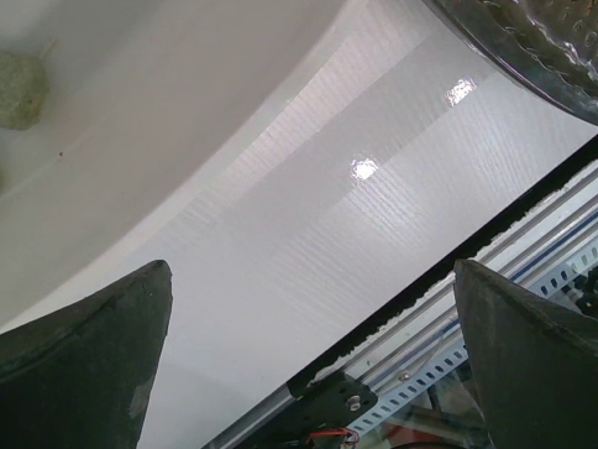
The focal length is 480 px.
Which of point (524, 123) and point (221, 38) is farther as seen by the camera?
point (524, 123)

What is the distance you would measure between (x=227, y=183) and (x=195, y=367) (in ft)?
0.50

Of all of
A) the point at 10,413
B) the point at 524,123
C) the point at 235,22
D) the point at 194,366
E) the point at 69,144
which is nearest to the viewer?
the point at 10,413

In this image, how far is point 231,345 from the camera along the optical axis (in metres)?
0.34

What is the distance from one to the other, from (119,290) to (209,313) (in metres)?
0.20

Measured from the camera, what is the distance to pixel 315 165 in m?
0.27

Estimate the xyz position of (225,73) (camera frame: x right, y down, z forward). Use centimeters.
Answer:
(-2.6, -5.3, 16.8)

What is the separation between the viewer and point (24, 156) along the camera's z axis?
0.676 feet

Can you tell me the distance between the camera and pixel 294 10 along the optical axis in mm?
151

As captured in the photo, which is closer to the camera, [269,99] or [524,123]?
[269,99]

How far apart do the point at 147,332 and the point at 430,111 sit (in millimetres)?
206

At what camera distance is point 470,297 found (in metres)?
0.13

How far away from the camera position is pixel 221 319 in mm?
320

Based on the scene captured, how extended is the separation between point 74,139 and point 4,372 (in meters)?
0.15

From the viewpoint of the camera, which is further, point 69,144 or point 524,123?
point 524,123

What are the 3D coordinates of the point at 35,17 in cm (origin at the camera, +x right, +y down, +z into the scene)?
(-9.9, -7.8, 18.1)

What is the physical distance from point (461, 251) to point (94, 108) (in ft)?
0.89

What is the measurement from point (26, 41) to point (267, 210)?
141 mm

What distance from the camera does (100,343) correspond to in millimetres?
103

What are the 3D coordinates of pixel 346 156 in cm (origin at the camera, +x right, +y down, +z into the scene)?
(2.7, -3.9, 27.2)

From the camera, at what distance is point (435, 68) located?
0.26m

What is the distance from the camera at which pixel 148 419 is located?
35.9cm

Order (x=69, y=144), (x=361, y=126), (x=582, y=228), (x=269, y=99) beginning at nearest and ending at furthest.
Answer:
(x=269, y=99)
(x=69, y=144)
(x=361, y=126)
(x=582, y=228)
